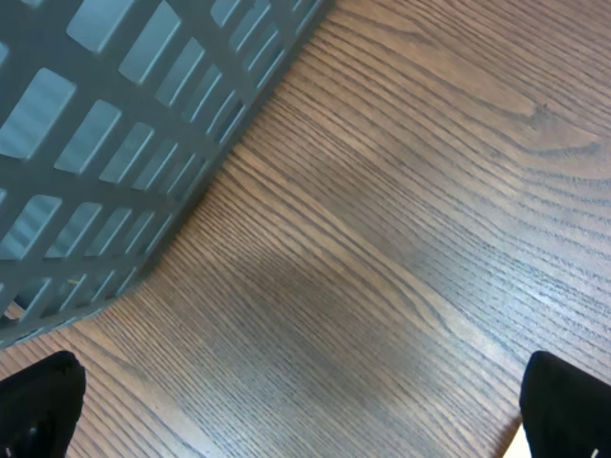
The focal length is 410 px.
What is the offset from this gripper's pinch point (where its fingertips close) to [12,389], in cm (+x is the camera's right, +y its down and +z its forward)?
(-4.9, -0.5, -2.4)

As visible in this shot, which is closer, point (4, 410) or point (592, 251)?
point (4, 410)

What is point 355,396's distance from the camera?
24.8 centimetres

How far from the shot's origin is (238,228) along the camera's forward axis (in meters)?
0.271

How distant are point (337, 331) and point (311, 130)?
12.8 centimetres

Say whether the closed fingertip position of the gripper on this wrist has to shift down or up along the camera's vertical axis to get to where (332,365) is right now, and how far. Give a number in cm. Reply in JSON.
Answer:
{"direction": "down", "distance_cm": 4.9}

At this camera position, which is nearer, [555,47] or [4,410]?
[4,410]

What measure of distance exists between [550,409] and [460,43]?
235mm

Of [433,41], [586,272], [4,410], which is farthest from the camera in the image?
[433,41]

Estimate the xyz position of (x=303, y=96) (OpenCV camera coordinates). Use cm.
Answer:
(-0.2, -8.7, 27.1)

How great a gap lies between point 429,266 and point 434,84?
11.2 centimetres

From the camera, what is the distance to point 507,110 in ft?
0.809

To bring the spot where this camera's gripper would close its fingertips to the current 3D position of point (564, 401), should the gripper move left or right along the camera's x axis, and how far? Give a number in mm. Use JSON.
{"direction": "right", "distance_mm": 51}

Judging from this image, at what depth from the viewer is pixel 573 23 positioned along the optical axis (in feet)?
0.800

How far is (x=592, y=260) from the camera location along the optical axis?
23.2cm

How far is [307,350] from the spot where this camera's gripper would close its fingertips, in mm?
166

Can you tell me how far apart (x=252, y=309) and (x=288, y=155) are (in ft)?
0.335

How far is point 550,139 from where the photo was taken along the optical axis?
241 millimetres

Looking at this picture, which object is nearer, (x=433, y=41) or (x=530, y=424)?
(x=530, y=424)

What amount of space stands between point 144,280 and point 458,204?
209 mm

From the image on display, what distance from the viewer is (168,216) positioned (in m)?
0.230

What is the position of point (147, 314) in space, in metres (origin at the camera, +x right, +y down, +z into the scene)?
(-0.108, 0.058, 0.277)

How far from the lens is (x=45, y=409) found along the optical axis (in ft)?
0.261

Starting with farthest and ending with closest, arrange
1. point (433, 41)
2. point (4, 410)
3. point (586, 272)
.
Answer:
point (433, 41) > point (586, 272) > point (4, 410)

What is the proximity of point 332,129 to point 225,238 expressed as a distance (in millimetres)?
99

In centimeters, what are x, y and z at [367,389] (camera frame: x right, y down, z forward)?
(3.7, 9.6, 24.7)

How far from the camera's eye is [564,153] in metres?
0.239
